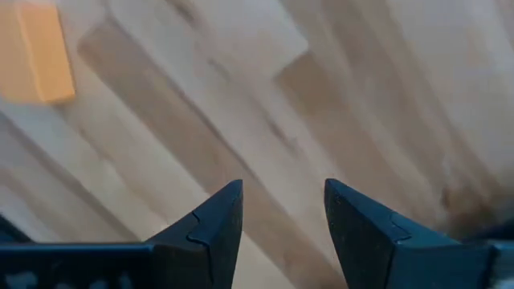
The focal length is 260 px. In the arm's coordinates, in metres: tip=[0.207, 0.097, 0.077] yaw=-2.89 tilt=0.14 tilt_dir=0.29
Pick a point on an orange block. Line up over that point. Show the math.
Orange block: pixel (36, 81)
Going straight down, the gripper lands at: (293, 130)
Gap right in the image ≈ -0.158 m
Gap up in the image ≈ 0.036 m
Image right, in the arm's axes = (cos(yaw), sin(yaw)) = (cos(-2.89), sin(-2.89)) = (-0.969, -0.249)
Image up, in the arm's axes = (-sin(yaw), cos(yaw)) = (0.249, -0.969)
Move = gap right × image right + gap up × image up = -0.158 × (-0.969, -0.249) + 0.036 × (0.249, -0.969) = (0.162, 0.004) m
New position = tip + move = (0.207, 0.097) + (0.162, 0.004) = (0.369, 0.101) m
Distance to move = √(0.162² + 0.004²) = 0.162 m
Lined up before moving (within 0.02 m)? 0.162 ≥ 0.02, so no
